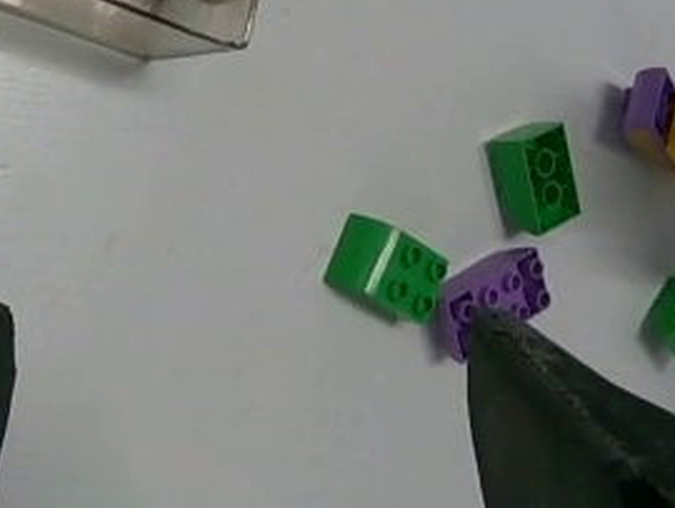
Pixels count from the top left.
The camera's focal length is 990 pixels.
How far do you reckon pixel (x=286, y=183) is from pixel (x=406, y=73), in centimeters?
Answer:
8.2cm
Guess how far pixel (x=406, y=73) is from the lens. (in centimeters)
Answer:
44.6cm
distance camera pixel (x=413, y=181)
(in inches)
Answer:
17.9in
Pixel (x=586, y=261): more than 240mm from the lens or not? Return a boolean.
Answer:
true
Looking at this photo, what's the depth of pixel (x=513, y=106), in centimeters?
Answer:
49.1cm
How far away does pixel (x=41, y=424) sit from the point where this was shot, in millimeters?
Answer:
354mm
